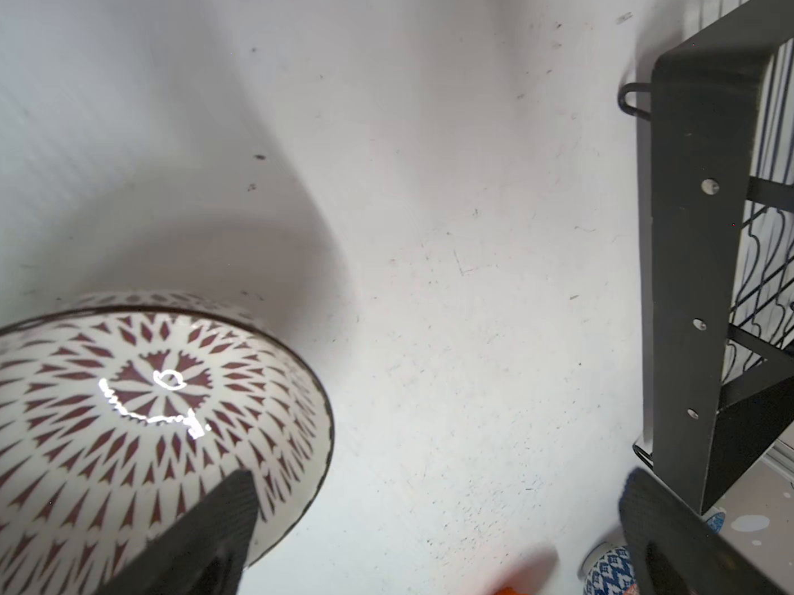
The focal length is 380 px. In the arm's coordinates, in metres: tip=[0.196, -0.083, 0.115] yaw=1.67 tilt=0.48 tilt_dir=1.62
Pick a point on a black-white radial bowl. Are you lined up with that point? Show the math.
Black-white radial bowl: pixel (79, 422)
Going straight down, the gripper lands at: (325, 283)
Gap right in the image ≈ -0.095 m
Gap up in the image ≈ -0.022 m
Image right, in the arm's axes = (cos(yaw), sin(yaw)) = (cos(1.67), sin(1.67)) = (-0.099, 0.995)
Image up, in the arm's axes = (-sin(yaw), cos(yaw)) = (-0.995, -0.099)
Move = gap right * image right + gap up * image up = -0.095 * (-0.099, 0.995) + (-0.022) * (-0.995, -0.099) = (0.031, -0.092) m
Target = tip + move = (0.196, -0.083) + (0.031, -0.092) = (0.227, -0.175) m
Length of the move = sqrt(0.031^2 + (-0.092)^2) = 0.097 m
Lined up (within 0.02 m)? 0.097 >= 0.02, so no
